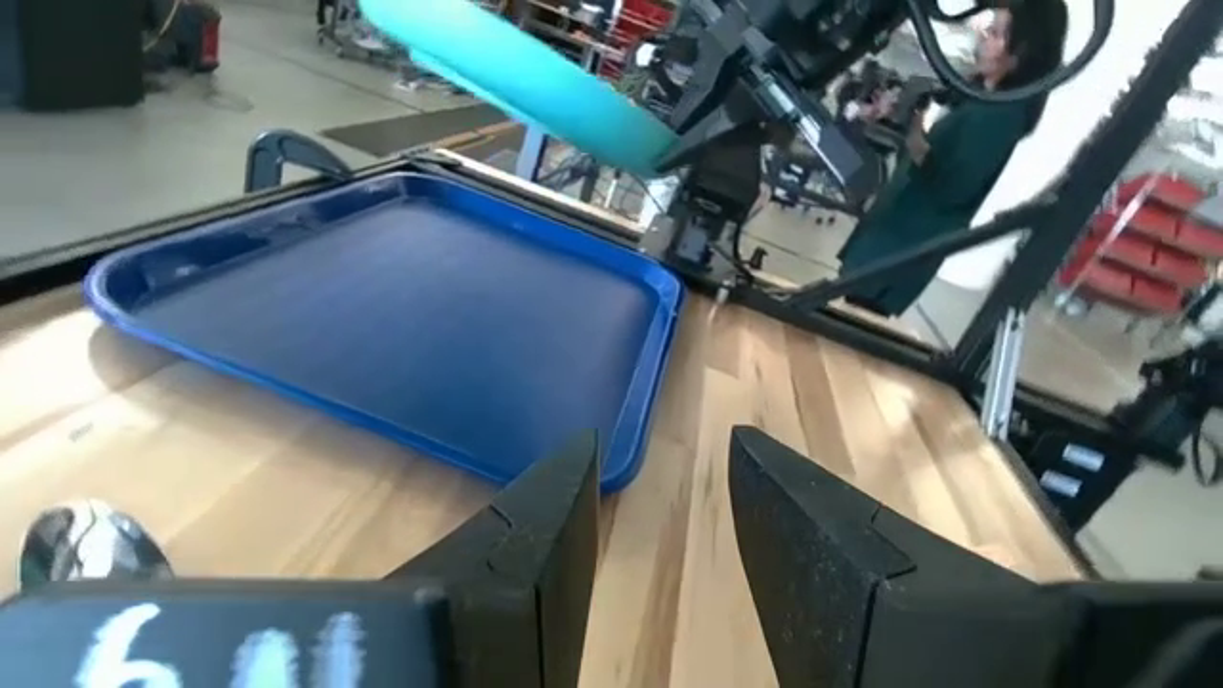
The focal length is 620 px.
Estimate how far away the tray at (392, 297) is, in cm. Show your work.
Actual span: about 35.7 cm
Edge pixels: (209, 223), (652, 402)
Span in the image = sqrt((652 - 209)^2 + (402 - 223)^2) = 478 px
Depth = focal length * actual span / span in the image = 620 * 35.7 / 478 = 46.3 cm
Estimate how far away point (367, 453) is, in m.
0.34
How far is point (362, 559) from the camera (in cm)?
28.4
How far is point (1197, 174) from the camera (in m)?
4.45
